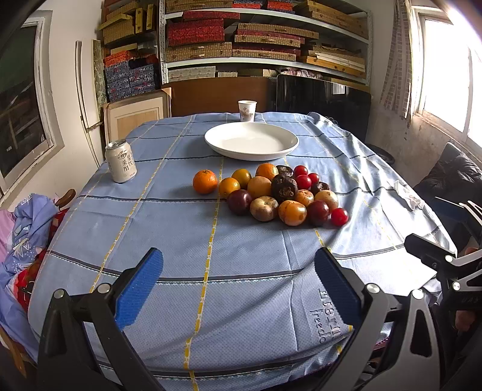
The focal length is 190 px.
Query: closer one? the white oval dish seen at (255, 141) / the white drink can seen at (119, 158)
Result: the white drink can
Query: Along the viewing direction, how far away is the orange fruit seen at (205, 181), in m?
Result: approx. 0.326m
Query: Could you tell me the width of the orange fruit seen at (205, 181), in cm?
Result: approx. 4.6cm
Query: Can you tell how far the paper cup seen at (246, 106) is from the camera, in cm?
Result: approx. 64.7cm
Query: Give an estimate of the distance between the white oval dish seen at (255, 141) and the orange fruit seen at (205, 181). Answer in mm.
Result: approx. 270mm
